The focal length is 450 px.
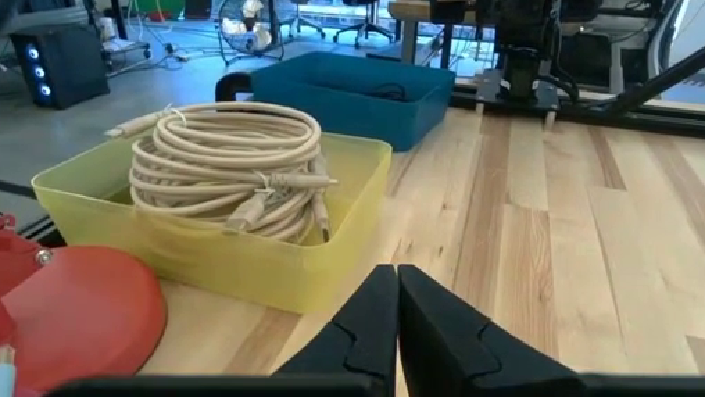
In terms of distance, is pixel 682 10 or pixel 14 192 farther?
pixel 14 192

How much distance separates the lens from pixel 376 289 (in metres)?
0.089

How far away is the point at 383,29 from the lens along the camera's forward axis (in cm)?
453.4

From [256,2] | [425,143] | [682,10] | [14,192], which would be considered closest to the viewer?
[425,143]

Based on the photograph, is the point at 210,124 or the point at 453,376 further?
the point at 210,124

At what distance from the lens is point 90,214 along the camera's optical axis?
1.095 ft

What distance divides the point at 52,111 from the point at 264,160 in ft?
11.113

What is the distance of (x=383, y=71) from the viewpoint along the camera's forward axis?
721 mm

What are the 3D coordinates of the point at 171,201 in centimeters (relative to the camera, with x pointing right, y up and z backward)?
(-13.3, -0.3, -33.1)

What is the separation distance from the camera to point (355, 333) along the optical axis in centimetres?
7.0

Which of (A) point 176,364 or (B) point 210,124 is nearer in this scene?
(A) point 176,364

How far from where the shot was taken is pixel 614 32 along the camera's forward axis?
1.846 metres

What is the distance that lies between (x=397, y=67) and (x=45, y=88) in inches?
123.67

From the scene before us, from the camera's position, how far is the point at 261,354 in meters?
0.290

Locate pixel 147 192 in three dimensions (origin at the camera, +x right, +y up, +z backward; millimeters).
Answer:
(-151, 4, -333)

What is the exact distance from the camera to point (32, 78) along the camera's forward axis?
297.0 cm

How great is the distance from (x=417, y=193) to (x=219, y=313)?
0.247m

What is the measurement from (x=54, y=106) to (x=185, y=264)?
11.079 ft

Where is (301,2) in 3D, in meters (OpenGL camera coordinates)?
(-0.531, 2.062, -4.768)

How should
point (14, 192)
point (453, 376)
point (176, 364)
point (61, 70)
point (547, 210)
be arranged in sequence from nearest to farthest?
point (453, 376)
point (176, 364)
point (547, 210)
point (14, 192)
point (61, 70)

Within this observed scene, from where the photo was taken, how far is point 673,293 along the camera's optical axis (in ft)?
1.143

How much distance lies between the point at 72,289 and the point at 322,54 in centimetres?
56.5

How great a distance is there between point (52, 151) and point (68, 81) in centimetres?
80.6
